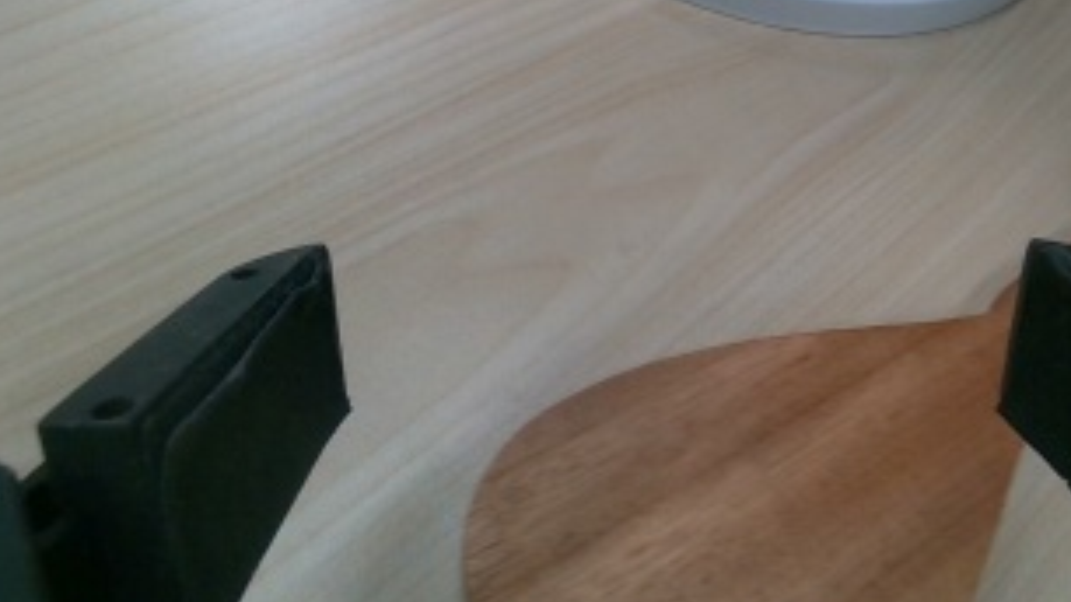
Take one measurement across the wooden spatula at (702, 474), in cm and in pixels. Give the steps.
True size ≈ 10.3 cm
Opposite edges: (485, 480), (1010, 467)
Size in pixels = √((1010 − 485)² + (480 − 467)²) = 525 px
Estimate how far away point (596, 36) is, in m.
0.208
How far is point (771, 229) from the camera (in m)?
0.180
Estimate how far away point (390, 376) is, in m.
0.149
